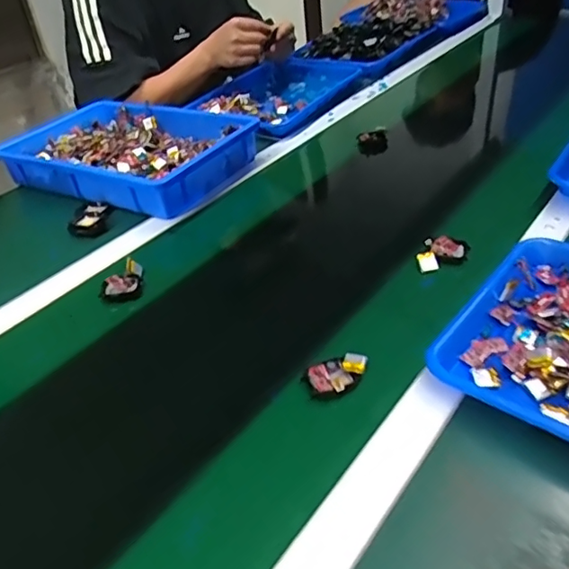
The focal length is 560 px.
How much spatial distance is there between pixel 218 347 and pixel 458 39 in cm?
95.0

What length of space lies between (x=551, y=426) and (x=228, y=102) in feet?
2.681

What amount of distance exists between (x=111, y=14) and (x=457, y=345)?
91.7 centimetres

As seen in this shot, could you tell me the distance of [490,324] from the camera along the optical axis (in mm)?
519

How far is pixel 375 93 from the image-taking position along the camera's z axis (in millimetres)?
1091

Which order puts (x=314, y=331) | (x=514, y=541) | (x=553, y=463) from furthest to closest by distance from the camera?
(x=314, y=331) > (x=553, y=463) > (x=514, y=541)

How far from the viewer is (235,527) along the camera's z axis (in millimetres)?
453

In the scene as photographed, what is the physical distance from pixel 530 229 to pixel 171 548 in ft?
1.792

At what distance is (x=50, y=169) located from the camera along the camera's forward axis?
33.05 inches

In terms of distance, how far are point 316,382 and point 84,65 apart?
886 millimetres

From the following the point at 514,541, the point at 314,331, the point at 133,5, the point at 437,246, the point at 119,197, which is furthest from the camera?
the point at 314,331

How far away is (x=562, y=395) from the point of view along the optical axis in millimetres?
453

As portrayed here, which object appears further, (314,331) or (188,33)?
(314,331)

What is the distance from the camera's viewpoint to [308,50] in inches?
49.77

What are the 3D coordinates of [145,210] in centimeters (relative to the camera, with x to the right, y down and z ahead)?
(-19.0, -10.1, 76.5)

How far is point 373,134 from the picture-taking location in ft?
3.004

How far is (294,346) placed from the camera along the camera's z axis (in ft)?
4.420

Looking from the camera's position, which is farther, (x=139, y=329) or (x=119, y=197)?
(x=139, y=329)

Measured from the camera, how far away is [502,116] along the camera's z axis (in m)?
1.602

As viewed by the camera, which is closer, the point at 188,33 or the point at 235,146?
the point at 235,146

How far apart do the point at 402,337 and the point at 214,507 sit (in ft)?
0.815

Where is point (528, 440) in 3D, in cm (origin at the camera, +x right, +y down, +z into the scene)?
(18.8, 12.0, 42.9)

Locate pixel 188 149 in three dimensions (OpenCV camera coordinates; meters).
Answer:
(-0.153, -0.215, 0.894)
